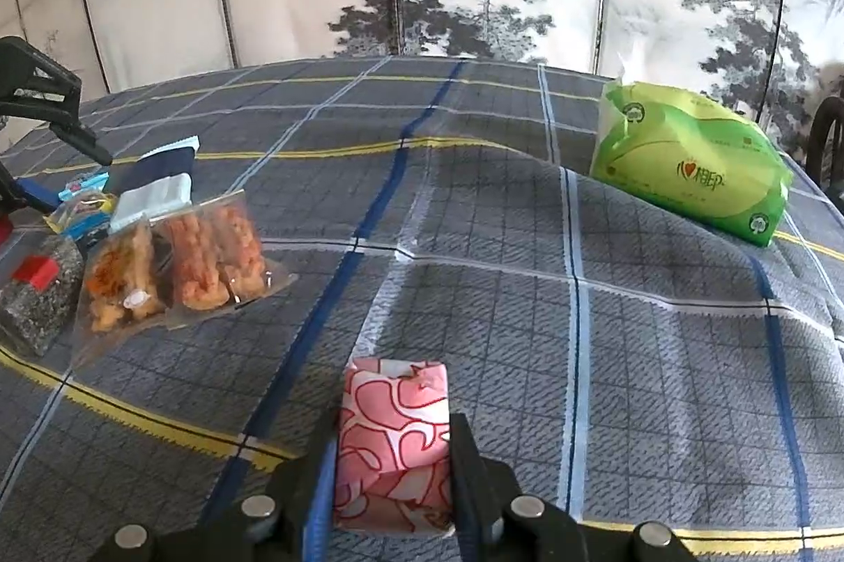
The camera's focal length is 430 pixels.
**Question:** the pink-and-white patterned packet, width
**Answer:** Around 28 mm across.

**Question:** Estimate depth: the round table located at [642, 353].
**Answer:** Approximately 148 mm.

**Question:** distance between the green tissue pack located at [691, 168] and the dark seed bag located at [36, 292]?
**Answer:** I get 358 mm.

